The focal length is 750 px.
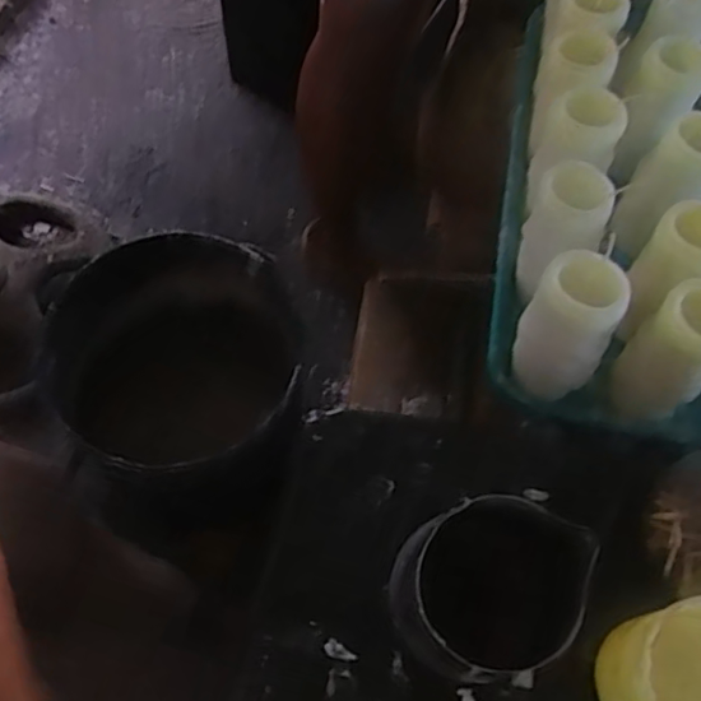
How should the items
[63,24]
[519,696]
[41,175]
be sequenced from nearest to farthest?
[519,696] < [41,175] < [63,24]

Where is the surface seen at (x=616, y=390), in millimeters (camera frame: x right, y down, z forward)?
(182, 27, 510)

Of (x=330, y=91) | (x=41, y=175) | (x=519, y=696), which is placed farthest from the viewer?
(x=41, y=175)

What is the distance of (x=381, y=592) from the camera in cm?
43.2

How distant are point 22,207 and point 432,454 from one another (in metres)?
1.366

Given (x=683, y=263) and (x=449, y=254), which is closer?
(x=683, y=263)

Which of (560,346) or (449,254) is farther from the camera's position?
(449,254)

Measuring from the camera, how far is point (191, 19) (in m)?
1.801

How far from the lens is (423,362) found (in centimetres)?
123.0

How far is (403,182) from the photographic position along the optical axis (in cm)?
160.8

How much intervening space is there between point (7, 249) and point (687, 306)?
1.305 m

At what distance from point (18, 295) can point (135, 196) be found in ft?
1.050

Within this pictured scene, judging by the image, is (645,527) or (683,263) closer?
(645,527)

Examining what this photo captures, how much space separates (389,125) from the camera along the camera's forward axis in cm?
128.0

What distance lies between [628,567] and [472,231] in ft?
3.266

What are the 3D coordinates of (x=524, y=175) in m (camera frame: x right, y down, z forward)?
(0.141, -0.142, 0.602)

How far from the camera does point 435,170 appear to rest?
1405 millimetres

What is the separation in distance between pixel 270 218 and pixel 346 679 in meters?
1.250

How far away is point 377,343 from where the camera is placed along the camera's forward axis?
1258 mm

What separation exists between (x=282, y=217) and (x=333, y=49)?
458mm

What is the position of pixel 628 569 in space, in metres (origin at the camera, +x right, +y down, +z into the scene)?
(0.160, 0.126, 0.429)

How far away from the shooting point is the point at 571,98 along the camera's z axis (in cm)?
52.8

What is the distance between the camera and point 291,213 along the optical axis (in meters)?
1.545
